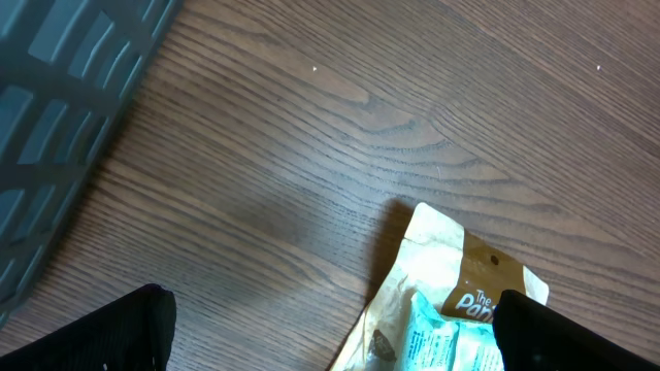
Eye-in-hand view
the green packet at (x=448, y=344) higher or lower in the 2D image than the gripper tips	lower
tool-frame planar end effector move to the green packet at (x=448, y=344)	70 mm to the right / 99 mm down
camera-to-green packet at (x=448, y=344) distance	197 mm
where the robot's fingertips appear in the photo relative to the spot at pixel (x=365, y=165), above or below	below
